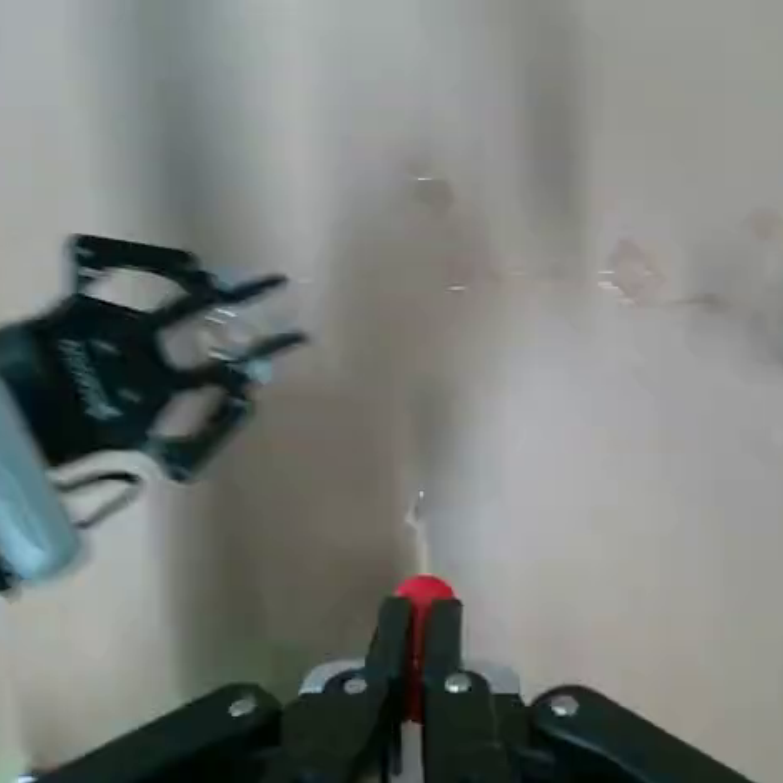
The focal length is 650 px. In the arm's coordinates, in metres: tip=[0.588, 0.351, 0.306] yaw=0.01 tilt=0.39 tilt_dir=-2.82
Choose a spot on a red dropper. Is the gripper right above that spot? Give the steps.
Red dropper: pixel (420, 592)
Going straight down, the gripper lands at: (612, 386)
Gap right in the picture ≈ -0.002 m
Gap up in the picture ≈ 0.009 m, ignoring height (the point only appears below the landing spot because of the viewpoint)
Picture right, in the arm's axes = (cos(yaw), sin(yaw)) = (cos(0.01), sin(0.01)) = (1.000, 0.010)
Picture up, in the arm's axes = (-sin(yaw), cos(yaw)) = (-0.010, 1.000)
Move = gap right × picture right + gap up × picture up = -0.002 × (1.000, 0.010) + 0.009 × (-0.010, 1.000) = (-0.002, 0.009) m
Target = tip + move = (0.588, 0.351) + (-0.002, 0.009) = (0.586, 0.360) m
Distance to move = √((-0.002)² + 0.009²) = 0.009 m
Lined up (within 0.02 m)? 0.009 < 0.02, so yes
